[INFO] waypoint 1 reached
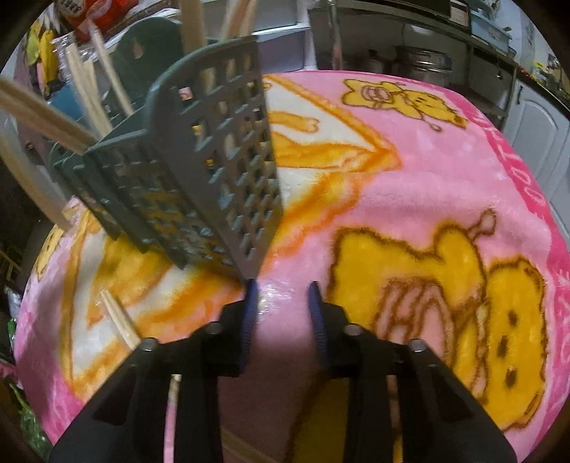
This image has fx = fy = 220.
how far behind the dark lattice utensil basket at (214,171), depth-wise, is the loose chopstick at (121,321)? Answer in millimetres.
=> approx. 43 mm
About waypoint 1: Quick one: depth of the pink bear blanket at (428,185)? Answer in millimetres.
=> approx. 137 mm
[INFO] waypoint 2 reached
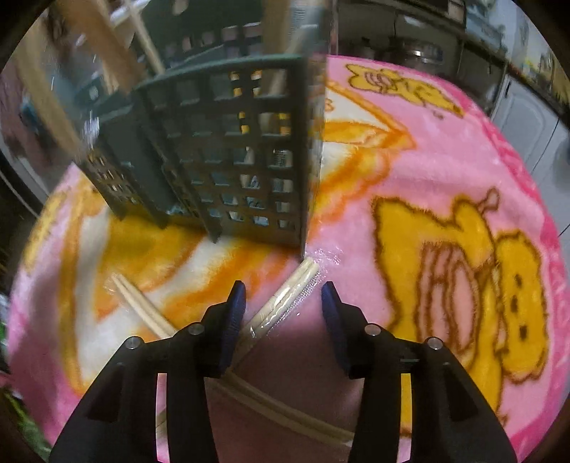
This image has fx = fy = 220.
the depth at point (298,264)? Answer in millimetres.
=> approx. 128 mm
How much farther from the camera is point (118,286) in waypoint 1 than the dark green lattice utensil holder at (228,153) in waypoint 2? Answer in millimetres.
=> 68 mm
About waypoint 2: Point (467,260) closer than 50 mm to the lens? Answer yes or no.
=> no
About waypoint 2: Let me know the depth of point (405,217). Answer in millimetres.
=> approx. 138 mm
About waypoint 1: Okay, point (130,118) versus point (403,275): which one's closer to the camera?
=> point (130,118)
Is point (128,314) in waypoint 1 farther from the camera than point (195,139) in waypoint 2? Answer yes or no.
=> yes
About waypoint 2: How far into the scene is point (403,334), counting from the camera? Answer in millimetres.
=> approx. 100 mm
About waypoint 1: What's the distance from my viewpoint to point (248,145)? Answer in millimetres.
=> approx. 93 mm
